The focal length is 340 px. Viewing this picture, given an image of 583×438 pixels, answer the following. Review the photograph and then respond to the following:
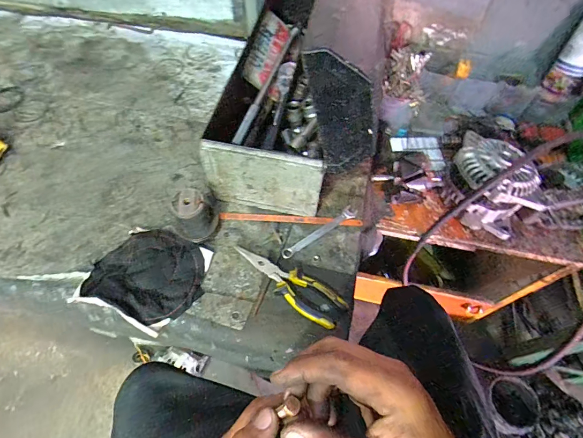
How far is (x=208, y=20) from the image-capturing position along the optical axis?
0.827 meters

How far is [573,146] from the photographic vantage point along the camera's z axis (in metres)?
0.701

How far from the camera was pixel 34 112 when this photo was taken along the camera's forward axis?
72.2 centimetres

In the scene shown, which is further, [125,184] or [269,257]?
[125,184]

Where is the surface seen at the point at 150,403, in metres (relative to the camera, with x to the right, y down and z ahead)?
(-0.199, 0.260, 0.473)

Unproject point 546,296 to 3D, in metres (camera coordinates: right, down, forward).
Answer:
(0.812, 0.246, 1.068)

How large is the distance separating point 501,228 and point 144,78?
0.829 meters

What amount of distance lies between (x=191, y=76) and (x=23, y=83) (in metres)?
0.381

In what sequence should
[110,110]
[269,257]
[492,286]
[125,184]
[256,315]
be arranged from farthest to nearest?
[492,286]
[110,110]
[125,184]
[269,257]
[256,315]

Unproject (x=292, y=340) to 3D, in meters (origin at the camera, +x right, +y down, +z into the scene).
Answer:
(0.002, 0.180, 0.499)

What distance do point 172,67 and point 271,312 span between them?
25.16 inches

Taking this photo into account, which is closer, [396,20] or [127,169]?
[127,169]

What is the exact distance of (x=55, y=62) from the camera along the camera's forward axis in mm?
810

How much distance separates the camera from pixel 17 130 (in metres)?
0.698

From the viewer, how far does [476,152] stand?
606 mm

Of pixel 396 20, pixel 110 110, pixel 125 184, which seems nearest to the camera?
pixel 125 184

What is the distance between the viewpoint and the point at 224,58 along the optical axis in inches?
32.15

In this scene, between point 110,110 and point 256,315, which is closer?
point 256,315

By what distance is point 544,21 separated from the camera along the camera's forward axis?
0.722 metres

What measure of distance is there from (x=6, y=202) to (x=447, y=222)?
83.3 centimetres

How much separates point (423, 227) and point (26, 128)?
851mm

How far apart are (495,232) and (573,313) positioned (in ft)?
2.167

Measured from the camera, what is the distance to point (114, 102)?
74.1 cm
